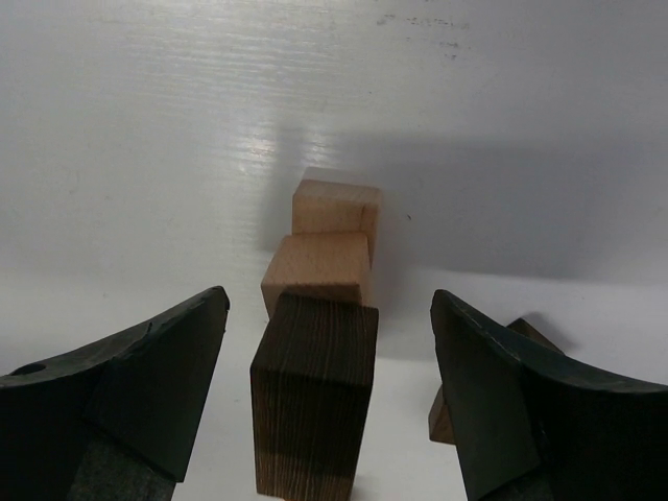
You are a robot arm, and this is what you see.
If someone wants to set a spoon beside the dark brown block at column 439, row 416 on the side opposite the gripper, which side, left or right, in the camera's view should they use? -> Right.
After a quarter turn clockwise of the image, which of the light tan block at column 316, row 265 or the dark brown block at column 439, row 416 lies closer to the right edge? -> The light tan block.
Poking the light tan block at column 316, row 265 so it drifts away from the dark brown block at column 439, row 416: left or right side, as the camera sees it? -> Right.
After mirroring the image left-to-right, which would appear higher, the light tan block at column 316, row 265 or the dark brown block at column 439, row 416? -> The light tan block.
